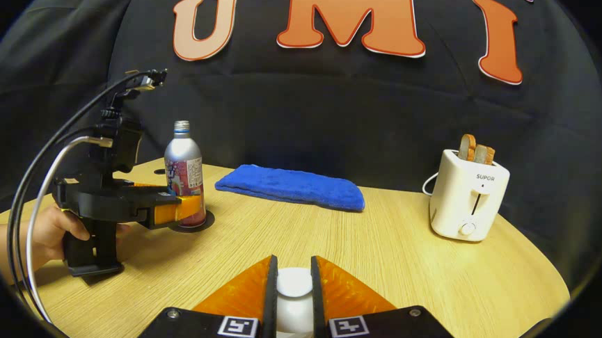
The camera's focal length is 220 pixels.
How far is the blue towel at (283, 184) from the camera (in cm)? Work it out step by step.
Real span ≈ 36.6 cm
Edges: (225, 176), (362, 196)
Apparent span = √((362 - 225)² + (196 - 176)²) = 138 px
Distance from the camera = focal length · real span / apparent span = 220 · 36.6 / 138 = 58.3 cm
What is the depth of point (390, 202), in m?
0.530
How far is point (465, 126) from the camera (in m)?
0.447
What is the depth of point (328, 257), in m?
0.314
